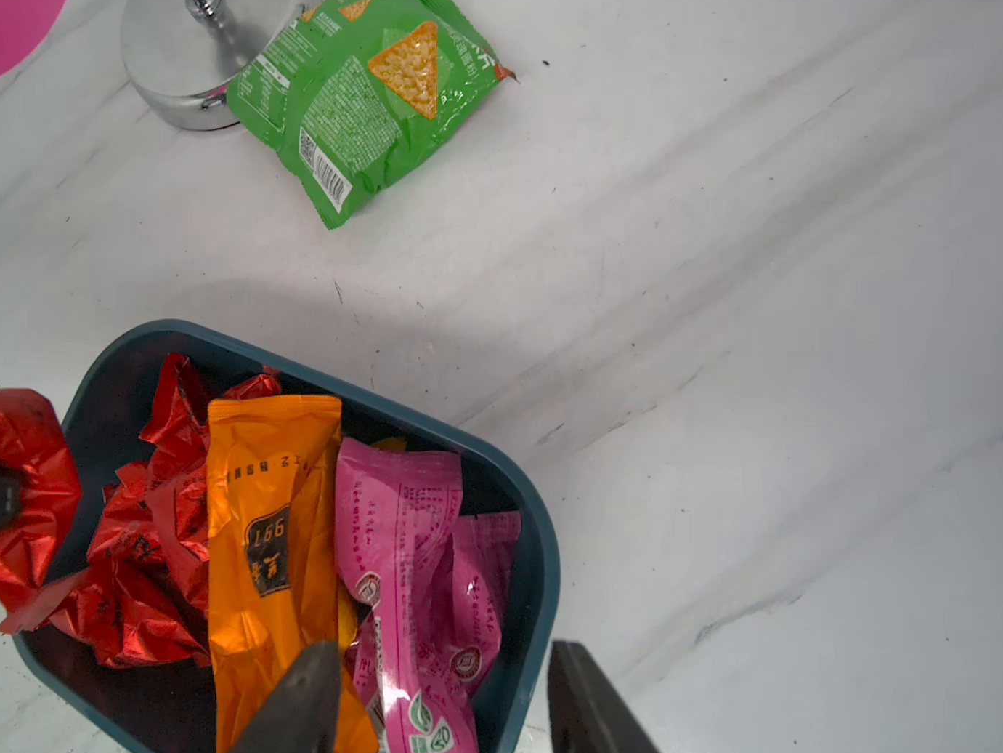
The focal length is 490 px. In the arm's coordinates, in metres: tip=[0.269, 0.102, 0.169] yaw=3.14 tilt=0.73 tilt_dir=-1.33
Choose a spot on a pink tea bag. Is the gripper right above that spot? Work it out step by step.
Pink tea bag: pixel (396, 490)
Where the gripper would land: (507, 593)
Offset right in the picture ≈ -0.041 m
Offset up in the picture ≈ 0.038 m
Picture right, in the arm's axes = (cos(yaw), sin(yaw)) = (cos(3.14), sin(3.14)) = (-1.000, 0.002)
Picture up, in the arm's axes = (-sin(yaw), cos(yaw)) = (-0.002, -1.000)
Move = offset right · picture right + offset up · picture up = -0.041 · (-1.000, 0.002) + 0.038 · (-0.002, -1.000) = (0.041, -0.038) m
New position = tip + move = (0.269, 0.102) + (0.041, -0.038) = (0.310, 0.064) m
Distance to move = √(0.041² + (-0.038)²) = 0.056 m
Lined up (within 0.02 m)? 0.056 ≥ 0.02, so no
